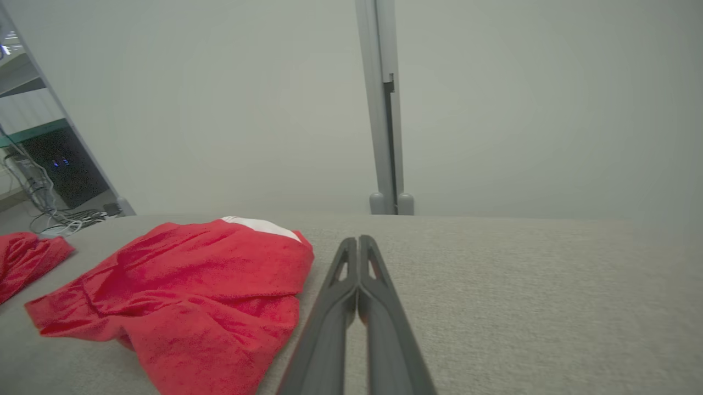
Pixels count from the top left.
- Depth to pixel 508,264, please.
[A] 44.9 cm [B] 24.8 cm
- B
- How far away from the viewer does pixel 123,351 sit?
[A] 50.7 cm [B] 33.5 cm [C] 22.1 cm [D] 76.9 cm
- C
- Checking: how far is pixel 565,287 from my camera right now?
[A] 21.6 cm [B] 12.1 cm
- A
- distance camera pixel 560,221
[A] 30.5 cm [B] 50.6 cm
- A
- What is the Euclidean distance between pixel 98,117 and pixel 456,220?
[A] 206.2 cm [B] 105.4 cm [C] 789.1 cm [D] 403.4 cm
- B
